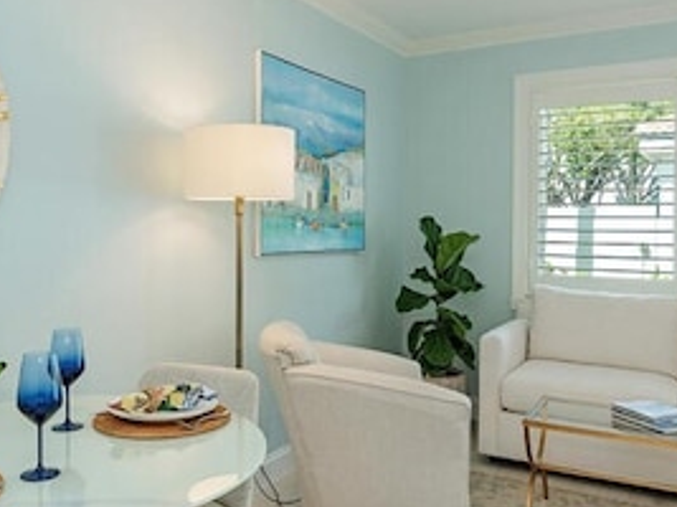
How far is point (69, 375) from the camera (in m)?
1.53
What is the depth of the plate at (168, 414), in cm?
164.4
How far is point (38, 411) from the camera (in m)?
1.32
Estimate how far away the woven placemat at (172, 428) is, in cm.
162.5
